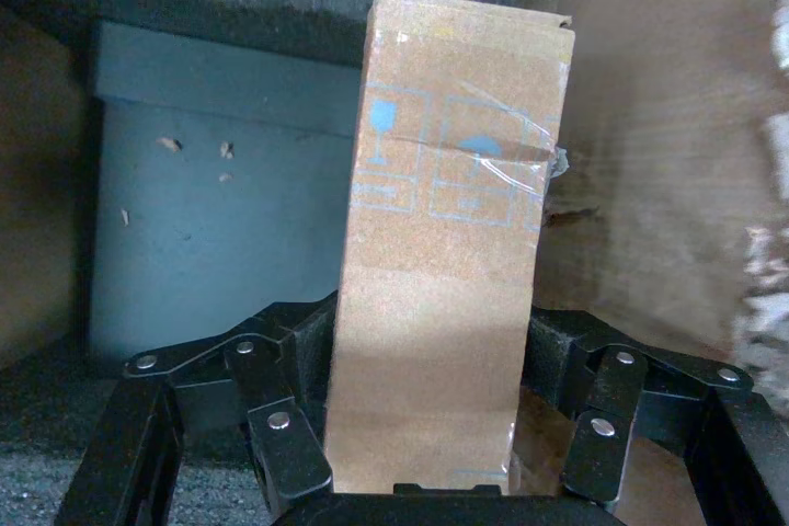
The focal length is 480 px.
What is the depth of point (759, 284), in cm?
10.0
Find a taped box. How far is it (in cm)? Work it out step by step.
Pixel: (468, 60)
Edge pixels: (346, 240), (533, 260)
Size in the image = sqrt((533 - 346)^2 + (260 - 240)^2) = 188 px
True size: about 4.9 cm
Distance = focal length * true size / size in the image = 480 * 4.9 / 188 = 12.5 cm
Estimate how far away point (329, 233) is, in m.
0.308
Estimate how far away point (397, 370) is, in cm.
12.8
